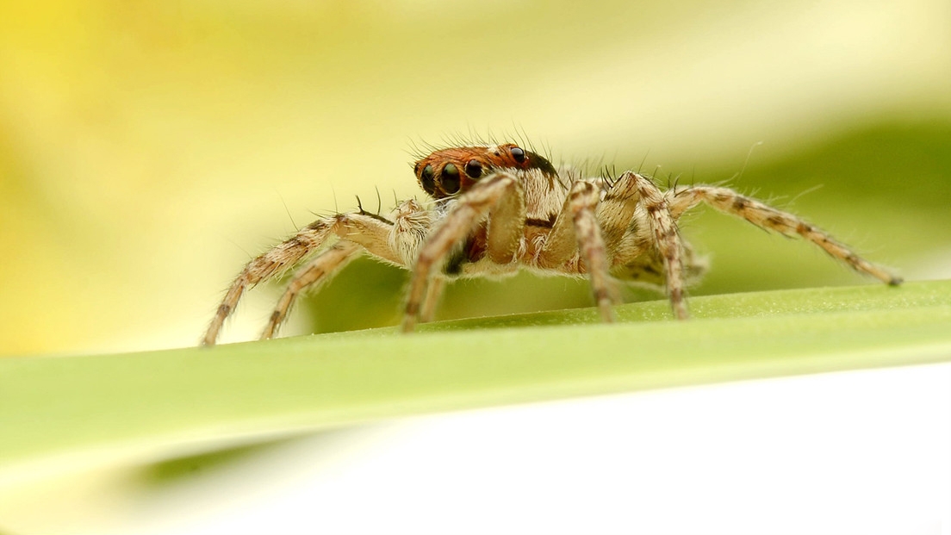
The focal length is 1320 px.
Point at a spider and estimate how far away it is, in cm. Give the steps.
Location: (520, 233)
Edges: (245, 266), (896, 276)
Span in the image = √((896 - 245)² + (276 - 266)²) = 651 px
Real span ≈ 1.4 cm
Distance = focal length · real span / span in the image = 1320 · 1.4 / 651 = 2.8 cm
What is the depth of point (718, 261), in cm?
3.2
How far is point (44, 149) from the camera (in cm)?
3.2
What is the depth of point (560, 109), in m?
0.04
